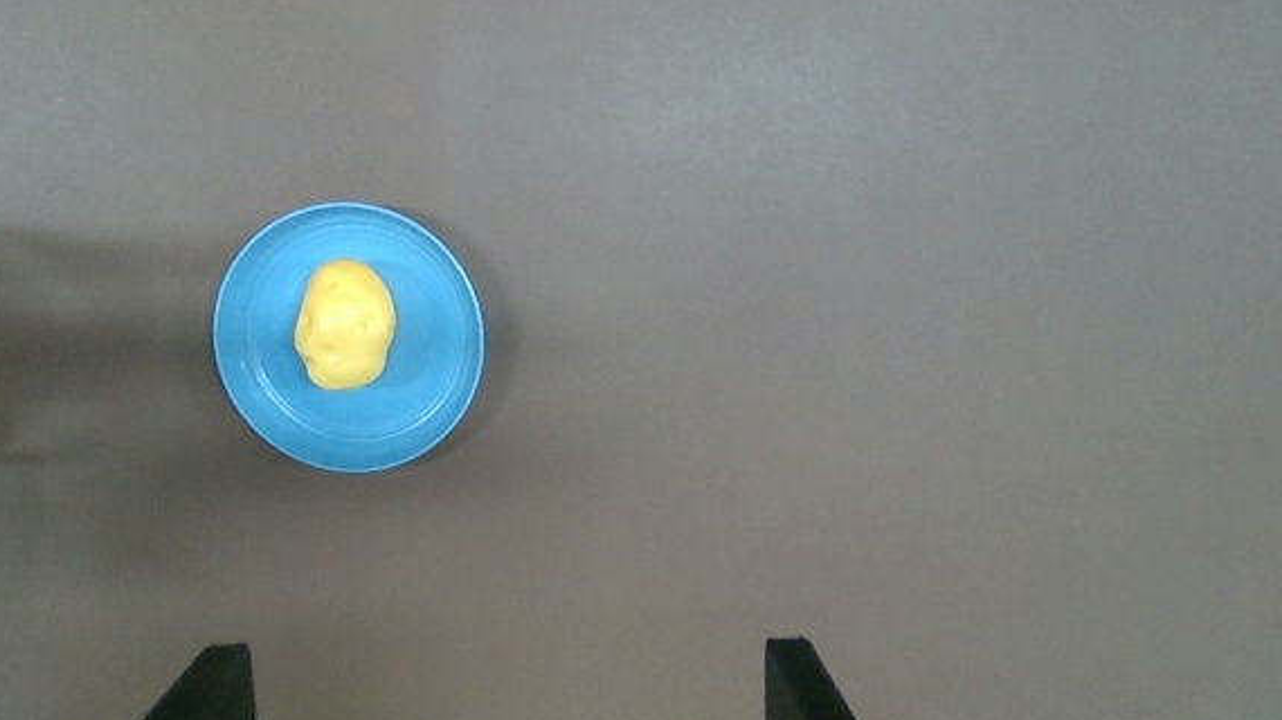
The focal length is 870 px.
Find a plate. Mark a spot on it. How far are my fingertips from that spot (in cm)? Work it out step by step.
Where the fingertips would meet: at (510, 655), depth ≈ 16.4 cm
Plate: at (374, 426), depth ≈ 64.8 cm
Forward = object depth - fingertip depth = 64.8 - 16.4 = 48.4 cm
Right of the fingertips ≈ -13.3 cm
Down from the fingertips ≈ 0.5 cm
Total distance = sqrt(forward^2 + right^2 + down^2) = sqrt(48.4^2 + (-13.3)^2 + 0.5^2) = 50.2 cm
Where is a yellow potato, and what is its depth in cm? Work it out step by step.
Location: (345, 334)
Edge pixels: (345, 259), (345, 388)
Apparent size = 388 - 259 = 129 px
Actual size ≈ 8.9 cm
Distance = focal length * actual size / apparent size = 870 * 8.9 / 129 = 60.0 cm
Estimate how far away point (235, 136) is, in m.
0.629
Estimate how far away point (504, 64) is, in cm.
61.6
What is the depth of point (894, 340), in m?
0.638
